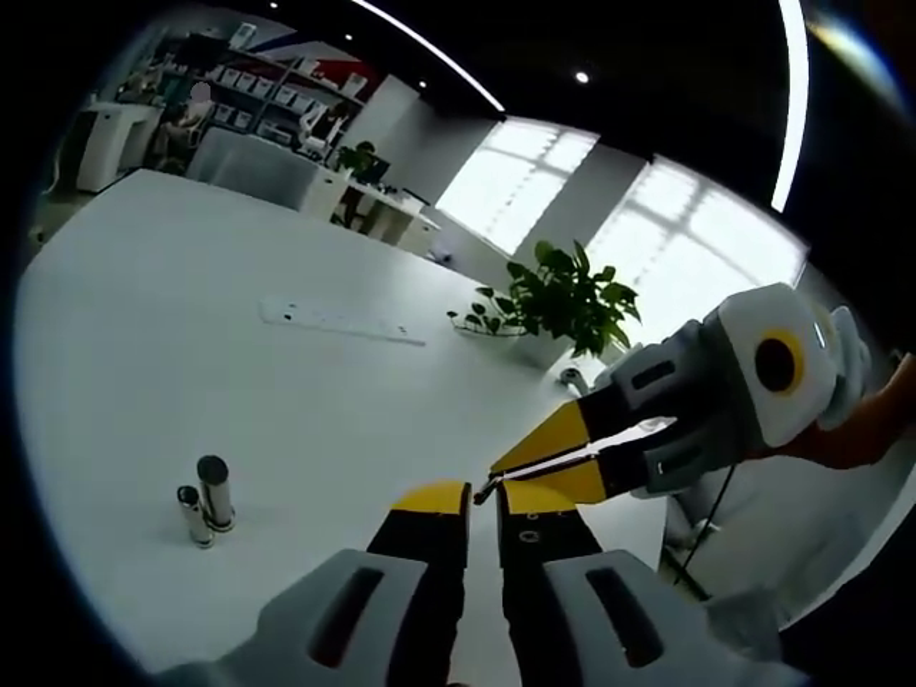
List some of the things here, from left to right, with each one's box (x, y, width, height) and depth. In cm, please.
- white desk: [302, 167, 139, 89]; 310.9 cm
- green potted plant: [336, 142, 38, 33]; 251.1 cm
- computer monitor: [354, 156, 35, 29]; 292.2 cm
- green potted plant: [447, 240, 193, 126]; 76.8 cm

